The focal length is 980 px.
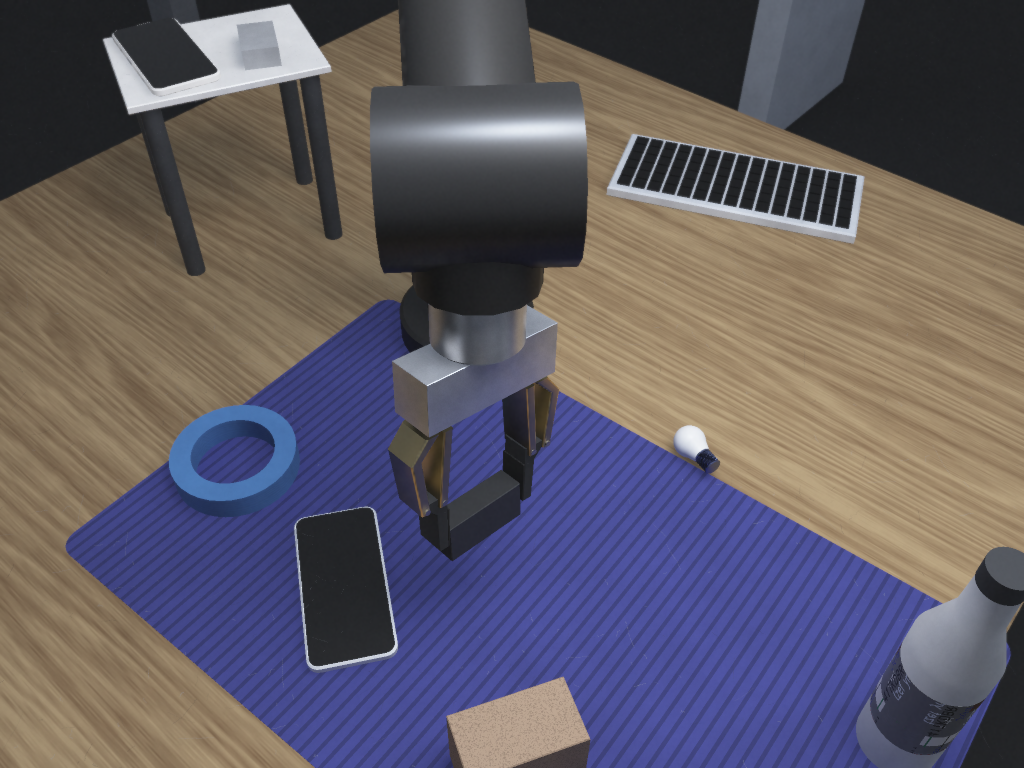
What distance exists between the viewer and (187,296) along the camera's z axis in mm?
1081

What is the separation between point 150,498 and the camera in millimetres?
888

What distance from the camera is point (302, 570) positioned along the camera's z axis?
826 millimetres

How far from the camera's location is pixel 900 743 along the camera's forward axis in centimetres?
68.7

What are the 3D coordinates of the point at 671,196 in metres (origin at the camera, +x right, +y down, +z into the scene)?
(0.195, -0.230, 1.195)

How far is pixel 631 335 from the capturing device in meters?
1.043

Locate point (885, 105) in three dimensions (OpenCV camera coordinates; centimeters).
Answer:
(110.9, -82.7, 289.5)

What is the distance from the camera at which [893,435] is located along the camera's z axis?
0.948 metres

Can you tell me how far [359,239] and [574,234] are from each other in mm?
653

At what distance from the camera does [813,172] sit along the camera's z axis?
1228 mm

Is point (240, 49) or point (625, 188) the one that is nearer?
point (240, 49)

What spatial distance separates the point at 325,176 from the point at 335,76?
396mm

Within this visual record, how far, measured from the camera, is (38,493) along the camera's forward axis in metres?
0.891

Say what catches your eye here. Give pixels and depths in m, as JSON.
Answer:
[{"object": "phone", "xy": [344, 590], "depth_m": 0.813}, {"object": "keyboard", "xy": [739, 187], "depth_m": 1.204}]

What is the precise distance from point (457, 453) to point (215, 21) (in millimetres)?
552

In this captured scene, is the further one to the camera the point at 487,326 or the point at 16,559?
the point at 16,559

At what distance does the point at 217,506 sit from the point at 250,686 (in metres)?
0.172

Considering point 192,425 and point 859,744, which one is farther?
point 192,425
